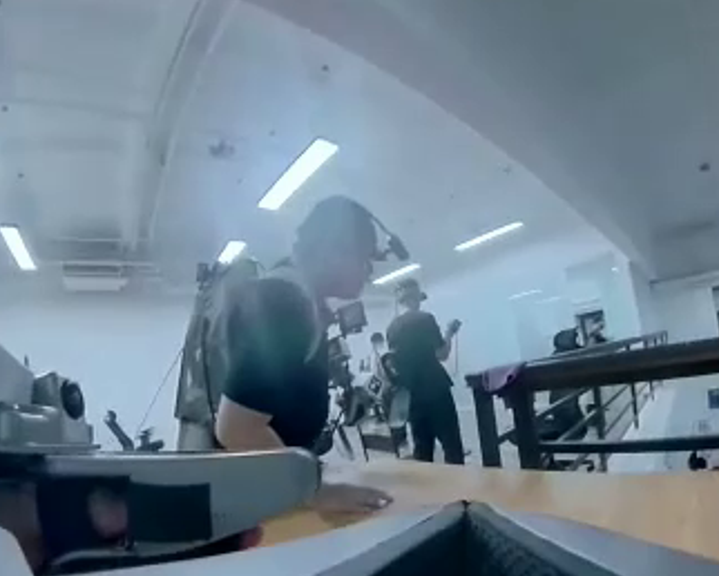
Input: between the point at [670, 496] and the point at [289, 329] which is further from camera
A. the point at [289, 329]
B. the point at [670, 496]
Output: A
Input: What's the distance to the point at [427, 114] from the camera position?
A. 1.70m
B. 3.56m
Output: B
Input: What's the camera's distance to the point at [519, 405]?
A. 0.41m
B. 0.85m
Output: B
